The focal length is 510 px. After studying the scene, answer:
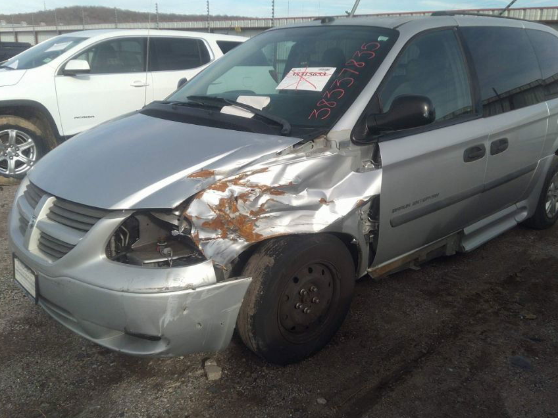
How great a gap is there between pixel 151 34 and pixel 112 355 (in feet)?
16.8

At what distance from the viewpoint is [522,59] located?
3978 millimetres

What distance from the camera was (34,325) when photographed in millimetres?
3224

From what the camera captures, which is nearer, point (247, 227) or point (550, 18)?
point (247, 227)

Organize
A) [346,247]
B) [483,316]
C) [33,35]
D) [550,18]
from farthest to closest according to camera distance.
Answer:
1. [33,35]
2. [550,18]
3. [483,316]
4. [346,247]

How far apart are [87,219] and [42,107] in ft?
14.7

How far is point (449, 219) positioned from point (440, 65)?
104 centimetres

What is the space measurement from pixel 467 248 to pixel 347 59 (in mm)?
1670

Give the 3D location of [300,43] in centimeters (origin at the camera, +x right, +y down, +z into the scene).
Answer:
(15, -115, 352)

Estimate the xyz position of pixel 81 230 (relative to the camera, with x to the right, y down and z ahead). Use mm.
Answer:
(-909, 98, 2400)

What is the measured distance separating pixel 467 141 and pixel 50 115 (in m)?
5.05

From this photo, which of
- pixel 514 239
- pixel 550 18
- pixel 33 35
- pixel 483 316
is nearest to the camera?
pixel 483 316

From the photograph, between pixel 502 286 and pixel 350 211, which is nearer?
pixel 350 211

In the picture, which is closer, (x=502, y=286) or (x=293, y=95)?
(x=293, y=95)

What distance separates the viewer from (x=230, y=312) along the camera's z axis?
237cm

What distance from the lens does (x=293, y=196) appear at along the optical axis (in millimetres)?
2518

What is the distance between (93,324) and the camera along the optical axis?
7.78 ft

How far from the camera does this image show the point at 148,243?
2483 mm

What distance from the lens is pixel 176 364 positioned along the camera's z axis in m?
2.85

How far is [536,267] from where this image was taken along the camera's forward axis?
13.4 ft

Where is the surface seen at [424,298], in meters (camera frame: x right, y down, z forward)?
(1.02, 0.63, 3.57)

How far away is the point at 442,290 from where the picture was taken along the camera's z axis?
3.70 meters

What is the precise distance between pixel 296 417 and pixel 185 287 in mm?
828
